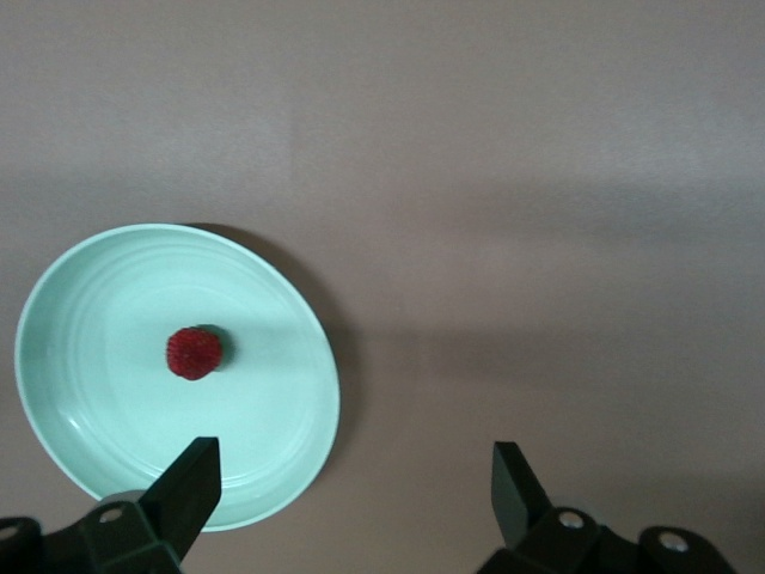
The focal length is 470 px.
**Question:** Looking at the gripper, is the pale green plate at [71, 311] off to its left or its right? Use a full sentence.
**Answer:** The side of the gripper that the pale green plate at [71, 311] is on is the left.

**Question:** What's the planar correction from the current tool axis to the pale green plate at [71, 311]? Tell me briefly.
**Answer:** The gripper should go 186 millimetres left and 39 millimetres up.

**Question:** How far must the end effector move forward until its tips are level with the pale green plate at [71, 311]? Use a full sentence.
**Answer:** The pale green plate at [71, 311] lies ahead of the gripper tips, along the gripper axis, by 125 millimetres.

